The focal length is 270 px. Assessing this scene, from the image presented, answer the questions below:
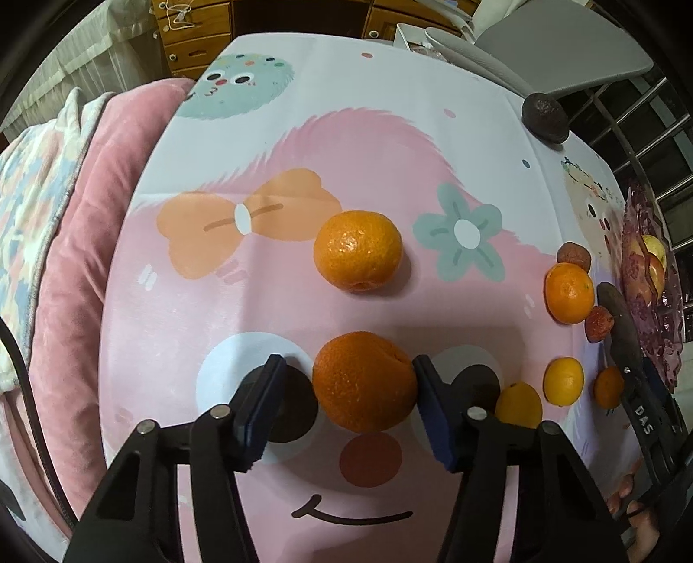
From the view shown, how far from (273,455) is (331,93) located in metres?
0.254

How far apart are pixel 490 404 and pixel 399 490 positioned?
0.247 ft

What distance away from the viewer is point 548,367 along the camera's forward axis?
0.150 meters

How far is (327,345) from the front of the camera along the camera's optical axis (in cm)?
10.3

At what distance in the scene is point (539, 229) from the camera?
0.176 m

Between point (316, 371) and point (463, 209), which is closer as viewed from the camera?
point (316, 371)

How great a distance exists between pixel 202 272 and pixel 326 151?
10.8 centimetres

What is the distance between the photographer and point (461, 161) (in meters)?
0.176

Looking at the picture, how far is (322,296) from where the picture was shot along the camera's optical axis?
0.136 metres

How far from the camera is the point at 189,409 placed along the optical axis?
0.113m

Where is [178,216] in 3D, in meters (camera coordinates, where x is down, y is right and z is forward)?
(-0.047, -0.100, 0.133)

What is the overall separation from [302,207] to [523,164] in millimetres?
216

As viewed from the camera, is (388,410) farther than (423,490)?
No

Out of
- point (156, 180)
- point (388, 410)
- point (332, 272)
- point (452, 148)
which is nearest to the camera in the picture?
point (388, 410)

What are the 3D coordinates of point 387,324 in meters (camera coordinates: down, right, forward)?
(0.016, 0.022, 0.138)

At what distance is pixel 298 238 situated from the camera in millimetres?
141

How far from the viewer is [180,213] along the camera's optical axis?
134mm

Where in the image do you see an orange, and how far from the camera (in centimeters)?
(364,383), 9.2 centimeters

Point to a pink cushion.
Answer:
[87,260]
